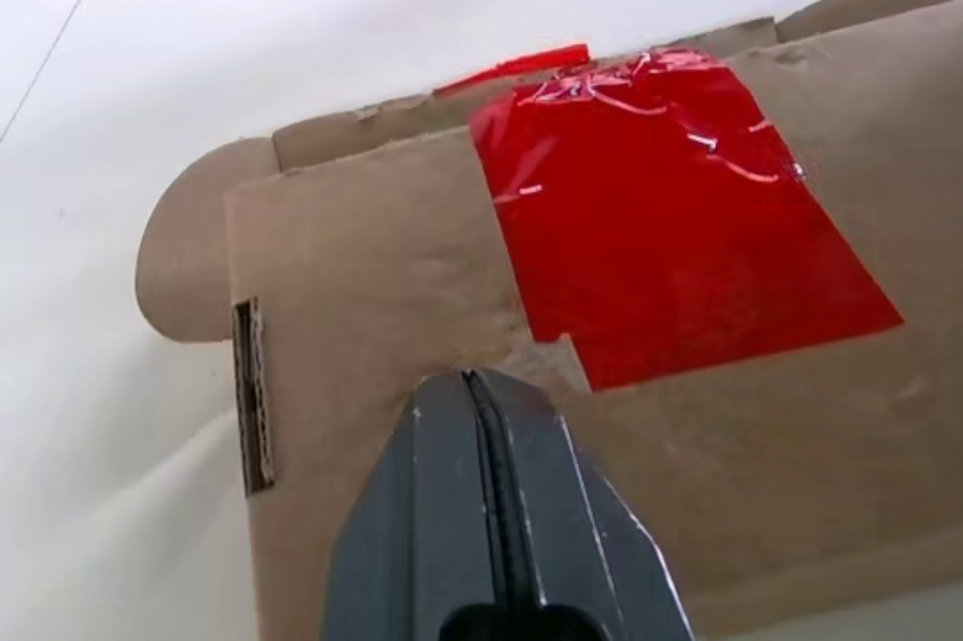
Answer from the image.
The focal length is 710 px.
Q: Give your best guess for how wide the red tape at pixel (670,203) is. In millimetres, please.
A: That'd be about 52 millimetres.
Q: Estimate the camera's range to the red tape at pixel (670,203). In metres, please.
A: About 0.116 metres from the camera.
